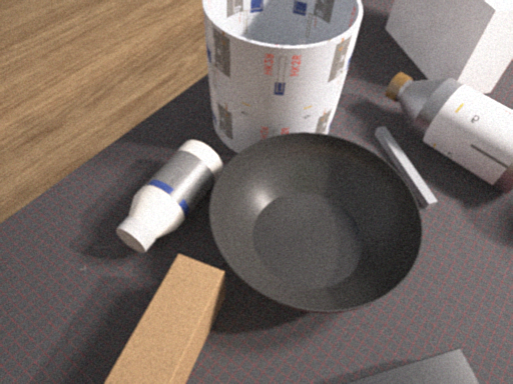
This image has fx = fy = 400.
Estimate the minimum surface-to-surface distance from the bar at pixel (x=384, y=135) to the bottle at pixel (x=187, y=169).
About 180 mm

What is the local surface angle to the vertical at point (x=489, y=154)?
About 20 degrees

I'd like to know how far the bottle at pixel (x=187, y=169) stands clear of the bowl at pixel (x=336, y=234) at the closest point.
About 20 mm

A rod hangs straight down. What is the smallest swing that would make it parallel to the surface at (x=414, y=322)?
About 90 degrees

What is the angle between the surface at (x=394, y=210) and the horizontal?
About 54 degrees

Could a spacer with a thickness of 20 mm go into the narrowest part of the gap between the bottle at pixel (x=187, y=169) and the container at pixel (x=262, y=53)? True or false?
True

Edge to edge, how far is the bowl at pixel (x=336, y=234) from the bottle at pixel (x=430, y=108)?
About 85 mm

